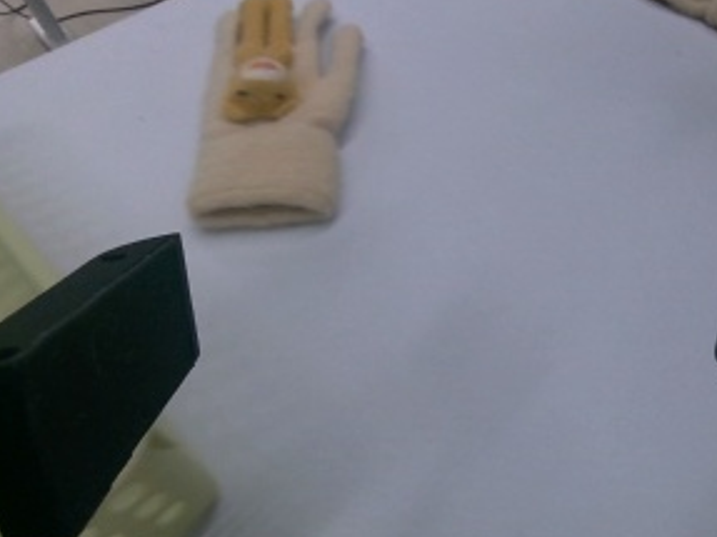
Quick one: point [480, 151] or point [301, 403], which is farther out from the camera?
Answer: point [480, 151]
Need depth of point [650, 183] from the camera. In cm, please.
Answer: 26.2
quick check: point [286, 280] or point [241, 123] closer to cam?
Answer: point [286, 280]
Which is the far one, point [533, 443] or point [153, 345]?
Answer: point [533, 443]
